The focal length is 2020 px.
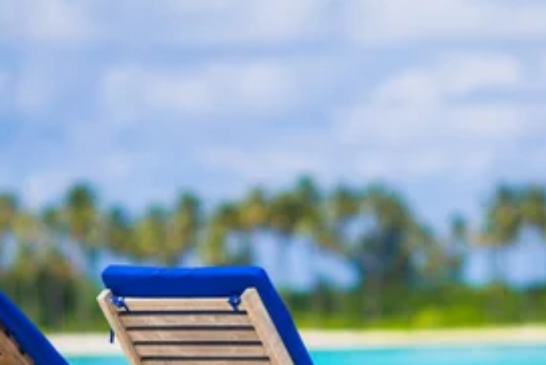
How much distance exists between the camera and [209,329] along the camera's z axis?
7.01m

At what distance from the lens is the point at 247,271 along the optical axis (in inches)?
264

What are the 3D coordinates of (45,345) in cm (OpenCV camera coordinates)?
(-87, 63, 773)

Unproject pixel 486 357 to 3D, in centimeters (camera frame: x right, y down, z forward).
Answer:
(720, 591, 6760)

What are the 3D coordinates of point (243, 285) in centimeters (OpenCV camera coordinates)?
(-10, 35, 677)

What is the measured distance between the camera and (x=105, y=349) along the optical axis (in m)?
77.3

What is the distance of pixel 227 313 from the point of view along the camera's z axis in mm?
6894

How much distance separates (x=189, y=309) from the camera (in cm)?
701

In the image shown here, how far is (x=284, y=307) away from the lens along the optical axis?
6747mm

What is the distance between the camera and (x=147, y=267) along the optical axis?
708 cm

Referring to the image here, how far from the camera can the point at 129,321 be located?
7.20 m

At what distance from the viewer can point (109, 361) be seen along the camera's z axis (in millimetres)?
68530
